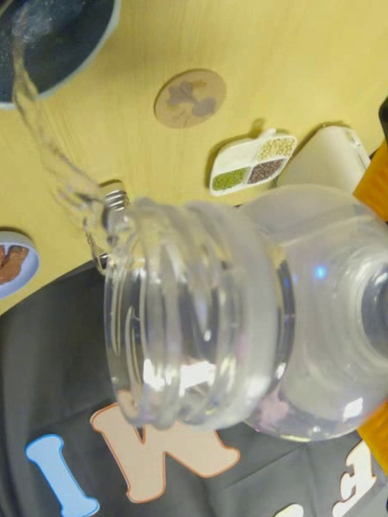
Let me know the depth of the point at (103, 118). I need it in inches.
9.8 inches
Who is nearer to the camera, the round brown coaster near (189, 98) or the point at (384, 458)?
the point at (384, 458)
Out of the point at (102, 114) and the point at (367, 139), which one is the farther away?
the point at (367, 139)
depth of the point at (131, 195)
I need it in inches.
16.6 inches
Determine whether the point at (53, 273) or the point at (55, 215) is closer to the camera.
the point at (55, 215)
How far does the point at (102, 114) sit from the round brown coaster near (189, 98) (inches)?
4.1 inches
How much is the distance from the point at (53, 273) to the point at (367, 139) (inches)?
32.5 inches
